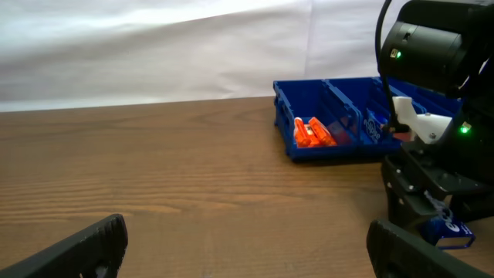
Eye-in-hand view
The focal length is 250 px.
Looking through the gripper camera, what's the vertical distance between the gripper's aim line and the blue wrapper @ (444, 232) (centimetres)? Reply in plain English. Moving 12.4 centimeters down aligns it.
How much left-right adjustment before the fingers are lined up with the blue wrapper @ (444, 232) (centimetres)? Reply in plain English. Probably 20.1 centimeters right.
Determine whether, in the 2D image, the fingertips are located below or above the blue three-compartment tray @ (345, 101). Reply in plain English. The fingertips appear below the blue three-compartment tray @ (345, 101) in the 2D image.
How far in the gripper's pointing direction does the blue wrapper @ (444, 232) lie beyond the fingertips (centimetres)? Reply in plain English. The blue wrapper @ (444, 232): 12.8 centimeters.
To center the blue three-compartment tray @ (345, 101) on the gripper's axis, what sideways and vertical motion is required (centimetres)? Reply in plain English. Go 14.1 centimeters right and 4.7 centimeters down.
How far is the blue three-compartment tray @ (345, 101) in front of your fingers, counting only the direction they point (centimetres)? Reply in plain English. 31.4 centimeters forward.
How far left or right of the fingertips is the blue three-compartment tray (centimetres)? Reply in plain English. I'd say 14.1 centimeters right.
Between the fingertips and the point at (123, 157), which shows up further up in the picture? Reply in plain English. The point at (123, 157) is further up in the picture.
